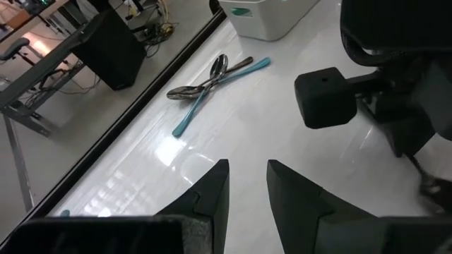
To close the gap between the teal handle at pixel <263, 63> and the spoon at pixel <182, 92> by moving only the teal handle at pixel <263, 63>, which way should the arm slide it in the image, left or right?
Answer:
Left.
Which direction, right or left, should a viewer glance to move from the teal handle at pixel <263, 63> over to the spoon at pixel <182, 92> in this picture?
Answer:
Left.
